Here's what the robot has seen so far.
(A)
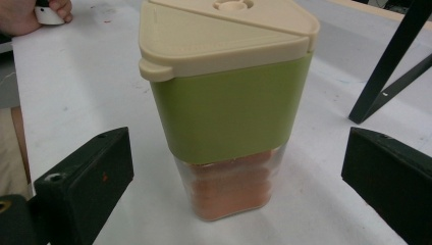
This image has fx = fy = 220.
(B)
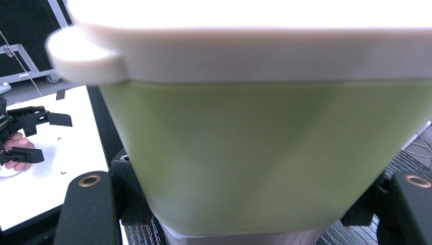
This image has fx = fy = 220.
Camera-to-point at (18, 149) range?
About 32.8 cm.
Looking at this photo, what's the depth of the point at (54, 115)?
About 40.8 cm.
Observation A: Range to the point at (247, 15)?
About 7.9 cm.
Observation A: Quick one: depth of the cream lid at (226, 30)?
About 7.2 cm.
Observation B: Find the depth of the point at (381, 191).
About 7.3 cm.
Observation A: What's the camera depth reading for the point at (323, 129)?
About 20.0 cm.
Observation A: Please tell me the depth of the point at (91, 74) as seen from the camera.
About 28.0 cm.
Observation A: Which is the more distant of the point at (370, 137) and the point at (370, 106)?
The point at (370, 106).
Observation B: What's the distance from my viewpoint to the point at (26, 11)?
About 130.2 cm.
